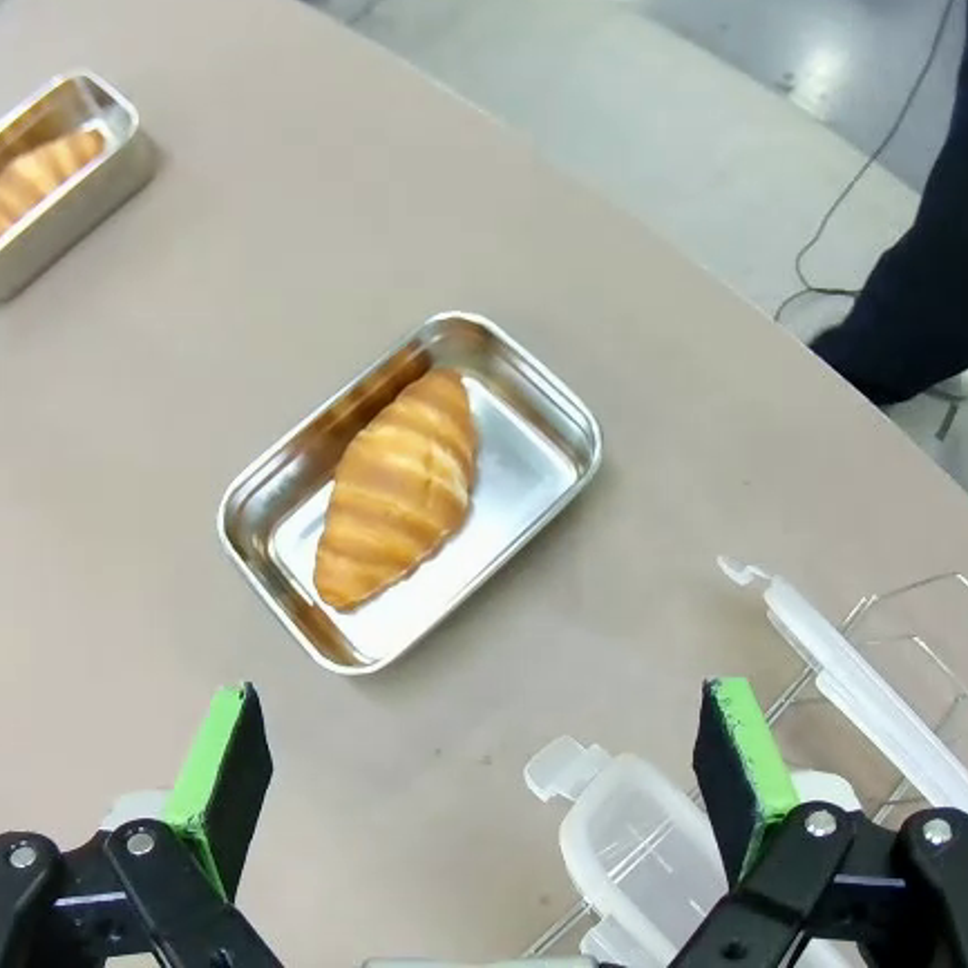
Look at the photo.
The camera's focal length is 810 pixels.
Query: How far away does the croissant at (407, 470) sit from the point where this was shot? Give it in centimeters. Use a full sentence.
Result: The croissant at (407, 470) is at a depth of 41.8 cm.
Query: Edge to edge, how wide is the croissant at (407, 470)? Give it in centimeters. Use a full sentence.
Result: To fit around the croissant at (407, 470), the fingers should spread 7.1 cm.
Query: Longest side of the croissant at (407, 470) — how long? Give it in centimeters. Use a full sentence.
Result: The overall length of the croissant at (407, 470) works out to 11.8 cm.
